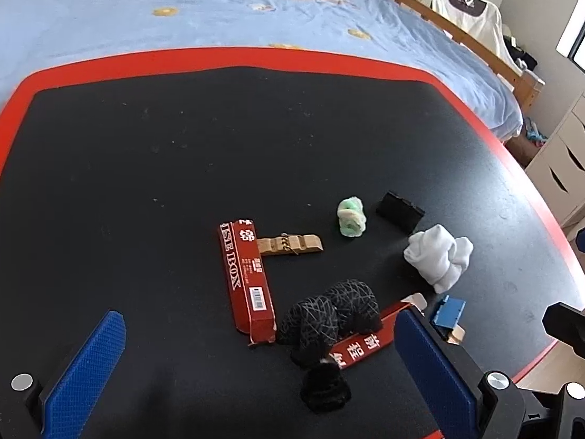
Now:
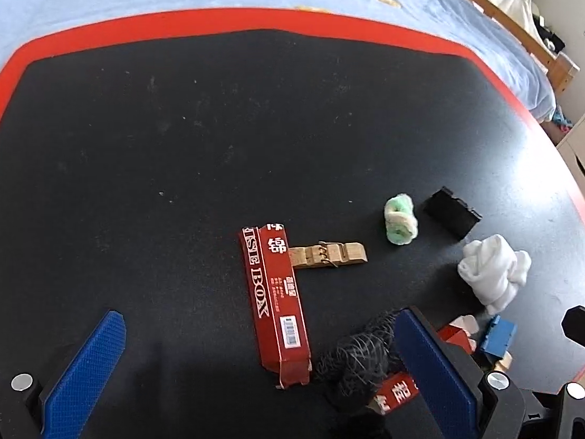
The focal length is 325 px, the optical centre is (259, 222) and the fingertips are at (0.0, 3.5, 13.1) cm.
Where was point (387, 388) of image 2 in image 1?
[343, 347]
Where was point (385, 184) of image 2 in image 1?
[340, 191]
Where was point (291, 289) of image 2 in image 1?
[259, 267]
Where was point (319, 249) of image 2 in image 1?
[282, 239]
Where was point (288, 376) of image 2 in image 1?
[257, 334]
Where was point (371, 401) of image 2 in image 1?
[327, 355]
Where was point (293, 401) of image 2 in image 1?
[263, 359]
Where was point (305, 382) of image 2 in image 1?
[272, 340]
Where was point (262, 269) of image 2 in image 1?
[235, 253]
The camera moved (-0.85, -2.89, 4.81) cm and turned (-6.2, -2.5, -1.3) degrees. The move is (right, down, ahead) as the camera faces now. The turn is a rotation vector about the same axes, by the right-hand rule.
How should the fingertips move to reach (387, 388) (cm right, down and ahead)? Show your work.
Match in image 1: (343, 347)
Lens distortion: too large to triangulate
Estimated depth ≈ 14.7 cm
Right of the camera ≈ 6.8 cm
Down from the camera ≈ 8.8 cm
From the fingertips = (right, down, depth) - fingertips = (6.8, 8.8, 14.7) - (0.0, 3.5, 13.1) = (6.8, 5.3, 1.6) cm
Between the fingers? no
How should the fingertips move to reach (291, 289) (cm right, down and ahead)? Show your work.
Match in image 1: (259, 267)
Lens distortion: small
Corrected for the turn = (259, 267) rotated by (6.2, 2.5, 1.3) degrees = (273, 232)
Disparity in y = 232 - 289 = -57 px
Pixels from centre = 232 - 222 = 10 px
Depth = (focal length * move down - pixels from centre * move ahead) / disparity = (325 * (-2.89) - 10 * 4.81) / (-57) = (-939.25 - 48.1) / (-57) = -987.35 / (-57) = 17.3 cm
Right of the camera = (x - centre x) * depth / focal length = (291 - 259) * 17.3 / 325 = 1.7 cm
Down from the camera = (y - centre y) * depth / focal length = (289 - 222) * 17.3 / 325 = 3.6 cm
From the fingertips = (right, down, depth) - fingertips = (1.7, 3.6, 17.3) - (0.0, 3.5, 13.1) = (1.7, 0.1, 4.2) cm
Between the fingers? no
